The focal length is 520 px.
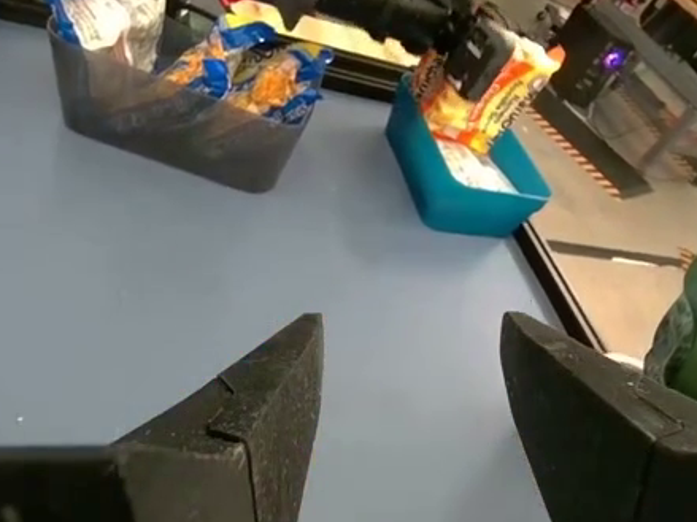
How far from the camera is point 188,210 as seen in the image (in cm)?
40.7

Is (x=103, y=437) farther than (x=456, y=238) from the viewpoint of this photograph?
No

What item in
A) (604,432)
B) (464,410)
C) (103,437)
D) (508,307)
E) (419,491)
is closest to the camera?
(604,432)

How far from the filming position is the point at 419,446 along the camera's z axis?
1.139 feet

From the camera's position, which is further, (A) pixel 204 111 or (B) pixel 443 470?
(A) pixel 204 111

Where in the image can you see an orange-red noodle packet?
[510, 84]

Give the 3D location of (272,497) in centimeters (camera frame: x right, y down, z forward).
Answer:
(-1.0, 3.0, 6.8)

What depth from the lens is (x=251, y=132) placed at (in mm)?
401

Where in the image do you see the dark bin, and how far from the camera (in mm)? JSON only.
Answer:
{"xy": [175, 121], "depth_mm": 398}

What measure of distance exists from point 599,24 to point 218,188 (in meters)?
3.377

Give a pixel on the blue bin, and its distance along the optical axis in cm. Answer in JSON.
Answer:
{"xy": [467, 194], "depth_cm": 46.4}

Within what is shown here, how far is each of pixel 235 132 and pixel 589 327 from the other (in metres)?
0.357

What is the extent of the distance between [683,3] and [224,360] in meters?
3.381

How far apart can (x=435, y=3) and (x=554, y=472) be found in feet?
1.324

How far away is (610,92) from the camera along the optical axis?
10.902 ft

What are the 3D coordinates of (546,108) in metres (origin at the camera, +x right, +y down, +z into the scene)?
(1.204, -0.924, 3.065)

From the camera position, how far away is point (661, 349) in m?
0.305

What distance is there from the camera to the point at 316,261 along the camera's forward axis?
423mm

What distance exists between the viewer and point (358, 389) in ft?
1.177

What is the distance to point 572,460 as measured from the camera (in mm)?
79
